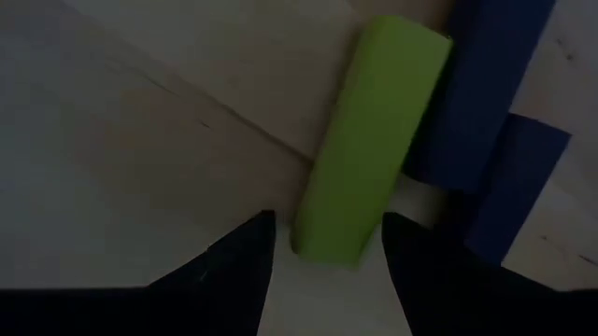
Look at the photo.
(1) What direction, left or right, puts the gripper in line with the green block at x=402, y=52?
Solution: Right
